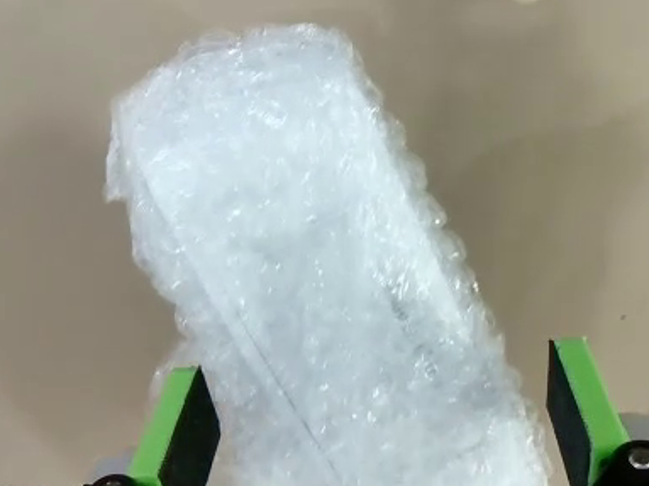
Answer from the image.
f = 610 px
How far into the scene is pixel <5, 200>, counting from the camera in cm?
About 20cm.

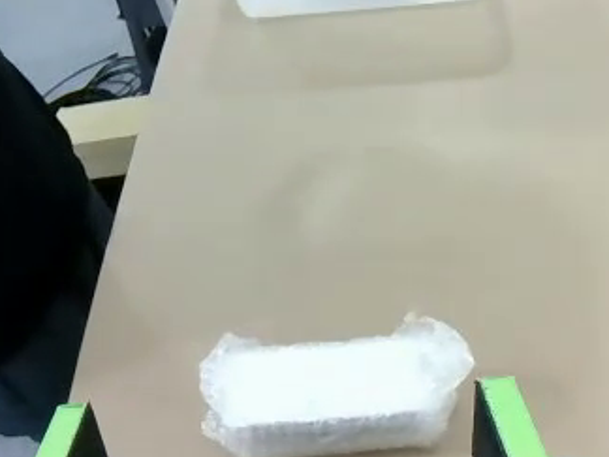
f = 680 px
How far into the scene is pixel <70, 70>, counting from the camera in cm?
About 233cm.

